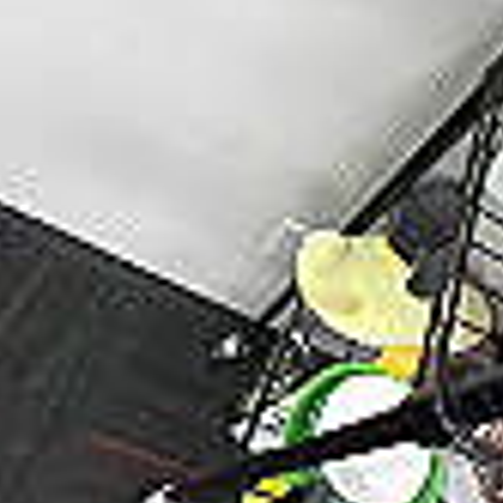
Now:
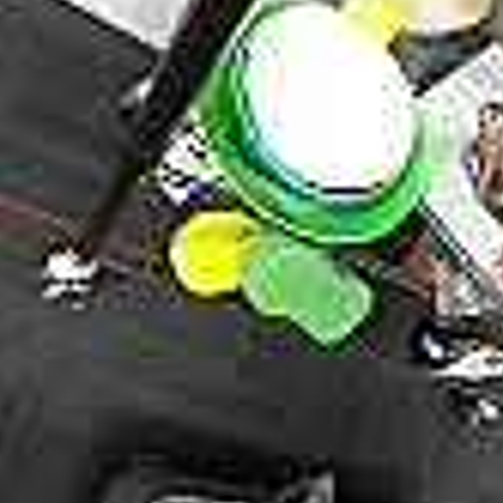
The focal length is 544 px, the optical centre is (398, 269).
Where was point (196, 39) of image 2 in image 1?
[293, 466]
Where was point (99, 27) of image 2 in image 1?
[199, 303]
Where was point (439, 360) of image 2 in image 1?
out of view
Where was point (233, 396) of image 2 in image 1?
out of view
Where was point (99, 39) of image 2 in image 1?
[198, 310]
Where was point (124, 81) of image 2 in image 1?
[212, 336]
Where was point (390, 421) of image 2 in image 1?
out of view
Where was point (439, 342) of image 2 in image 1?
out of view
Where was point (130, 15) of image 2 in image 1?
[223, 296]
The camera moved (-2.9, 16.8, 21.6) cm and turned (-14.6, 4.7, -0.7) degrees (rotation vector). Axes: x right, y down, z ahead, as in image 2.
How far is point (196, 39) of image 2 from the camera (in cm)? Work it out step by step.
Match in image 1: (293, 466)
Lens distortion: small
Without the rotation = (293, 466) rotated by (14.6, -4.7, 0.7) degrees = (251, 320)
Disparity in y = 320 - 39 = 281 px
Pixels from centre = 320 - 269 = 51 px
Depth = (focal length * move down - pixels from centre * move ahead) / disparity = (544 * 16.8 - 51 * 21.6) / 281 = (9139.2 - 1101.6) / 281 = 8037.6 / 281 = 28.6 cm
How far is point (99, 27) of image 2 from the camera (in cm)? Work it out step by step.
Match in image 1: (199, 303)
Lens distortion: small
Without the rotation = (199, 303) rotated by (14.6, -4.7, 0.7) degrees = (143, 159)
Disparity in y = 159 - 27 = 132 px
Pixels from centre = 159 - 269 = -110 px
Depth = (focal length * move down - pixels from centre * move ahead) / disparity = (544 * 16.8 - (-110) * 21.6) / 132 = (9139.2 - (-2376)) / 132 = 11515.2 / 132 = 87.2 cm
